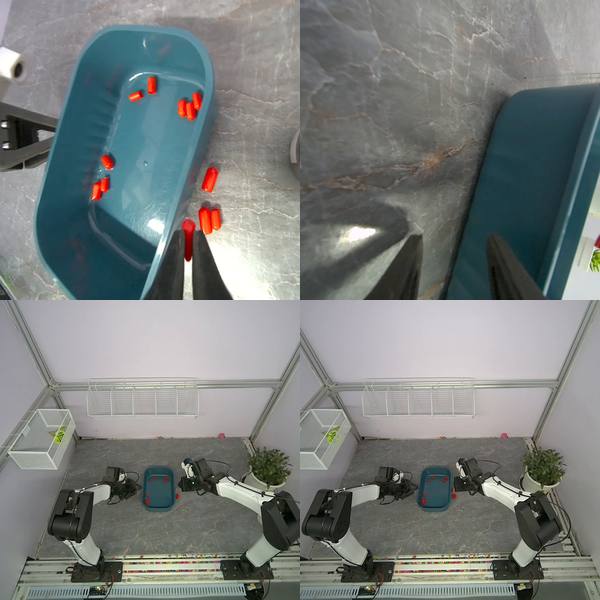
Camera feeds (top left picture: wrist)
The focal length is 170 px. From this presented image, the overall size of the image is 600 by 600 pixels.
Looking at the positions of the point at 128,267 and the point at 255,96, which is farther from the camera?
the point at 128,267

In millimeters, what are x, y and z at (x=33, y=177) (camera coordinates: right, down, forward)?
(-209, 48, 371)

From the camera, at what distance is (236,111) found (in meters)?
0.159

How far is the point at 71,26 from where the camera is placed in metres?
0.342

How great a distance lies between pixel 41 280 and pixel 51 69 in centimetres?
34.9

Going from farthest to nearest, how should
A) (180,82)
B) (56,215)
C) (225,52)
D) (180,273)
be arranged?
(56,215) → (180,82) → (225,52) → (180,273)

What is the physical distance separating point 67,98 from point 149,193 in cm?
13.6

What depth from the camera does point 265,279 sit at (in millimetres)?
135

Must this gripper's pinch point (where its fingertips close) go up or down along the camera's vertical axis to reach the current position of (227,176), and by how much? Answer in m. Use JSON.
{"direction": "up", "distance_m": 0.023}

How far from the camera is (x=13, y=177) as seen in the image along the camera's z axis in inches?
16.24

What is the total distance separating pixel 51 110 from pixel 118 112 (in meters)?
0.169

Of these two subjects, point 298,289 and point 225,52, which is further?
point 225,52

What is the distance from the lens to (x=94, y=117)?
0.770ft

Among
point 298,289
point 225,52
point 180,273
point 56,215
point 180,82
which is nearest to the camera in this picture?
point 180,273

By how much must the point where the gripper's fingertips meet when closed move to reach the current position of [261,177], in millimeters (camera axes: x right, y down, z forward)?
(84, -24, 48)

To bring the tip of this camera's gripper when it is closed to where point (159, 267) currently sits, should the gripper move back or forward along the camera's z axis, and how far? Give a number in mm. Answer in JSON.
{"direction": "back", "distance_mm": 24}

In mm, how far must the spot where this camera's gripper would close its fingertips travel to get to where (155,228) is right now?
116

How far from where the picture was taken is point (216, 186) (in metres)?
0.166

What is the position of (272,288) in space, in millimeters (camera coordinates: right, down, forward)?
(108, 115, 132)

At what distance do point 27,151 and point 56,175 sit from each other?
0.122 feet

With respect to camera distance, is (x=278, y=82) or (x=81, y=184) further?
(x=81, y=184)

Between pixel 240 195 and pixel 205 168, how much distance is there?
43 millimetres

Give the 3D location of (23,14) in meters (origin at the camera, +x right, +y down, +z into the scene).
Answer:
(-0.286, -0.295, 0.459)

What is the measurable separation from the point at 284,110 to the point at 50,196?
0.267 meters

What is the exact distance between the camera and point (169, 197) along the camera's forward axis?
195 millimetres

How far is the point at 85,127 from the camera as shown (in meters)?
0.231

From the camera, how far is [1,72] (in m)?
0.233
